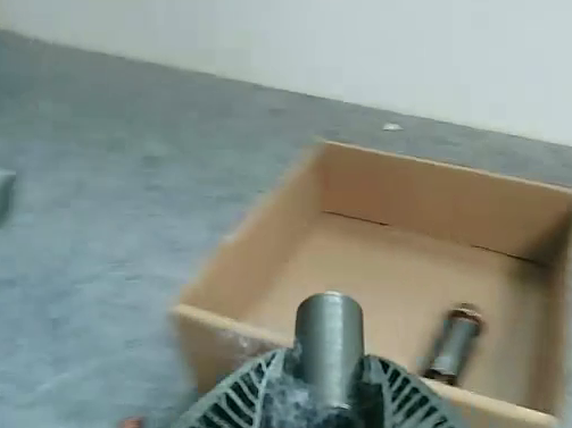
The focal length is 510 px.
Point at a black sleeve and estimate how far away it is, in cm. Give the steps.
Location: (329, 325)
Opposite edges: (299, 368), (362, 368)
Size in pixels = 362 − 299 = 63 px
Real size ≈ 1.4 cm
Distance = focal length × real size ÷ size in pixels = 510 × 1.4 ÷ 63 = 11.3 cm
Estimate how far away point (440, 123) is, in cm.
45.4
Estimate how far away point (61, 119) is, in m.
0.446
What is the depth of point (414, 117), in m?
0.461
